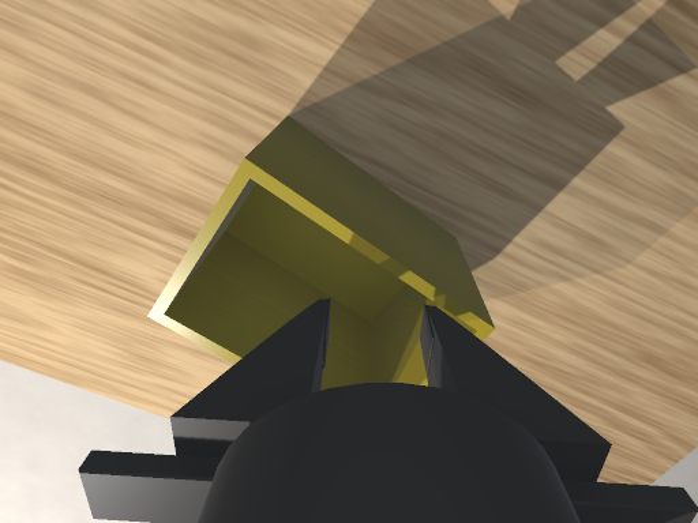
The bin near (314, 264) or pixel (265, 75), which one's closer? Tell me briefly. It looks like pixel (265, 75) is nearer.
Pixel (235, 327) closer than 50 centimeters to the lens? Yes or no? yes
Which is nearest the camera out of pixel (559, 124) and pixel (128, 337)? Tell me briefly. The nearer one is pixel (559, 124).
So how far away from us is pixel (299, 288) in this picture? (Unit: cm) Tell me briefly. It's about 25.8 centimeters away.
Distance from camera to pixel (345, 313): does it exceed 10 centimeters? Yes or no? yes
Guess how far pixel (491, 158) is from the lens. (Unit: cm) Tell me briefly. The camera is 23.3 centimeters from pixel (491, 158).
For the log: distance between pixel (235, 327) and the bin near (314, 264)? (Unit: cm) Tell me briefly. approx 7.6 centimeters
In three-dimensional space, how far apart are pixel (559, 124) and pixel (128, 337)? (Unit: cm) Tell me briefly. About 29.0 centimeters, straight-line.
